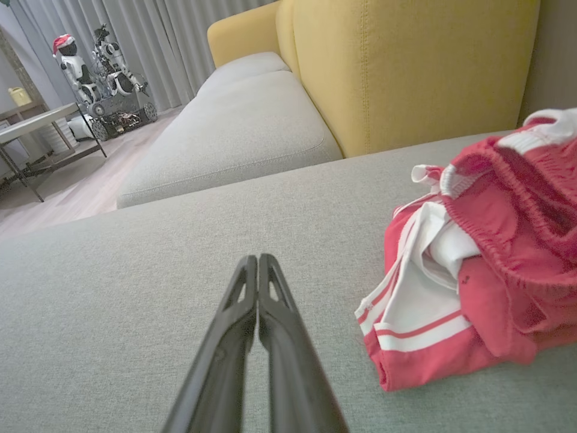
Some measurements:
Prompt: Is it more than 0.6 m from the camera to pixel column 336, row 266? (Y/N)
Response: N.

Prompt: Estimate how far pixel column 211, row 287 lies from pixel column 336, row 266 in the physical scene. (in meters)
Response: 0.119

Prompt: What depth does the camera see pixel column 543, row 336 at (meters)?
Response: 0.182

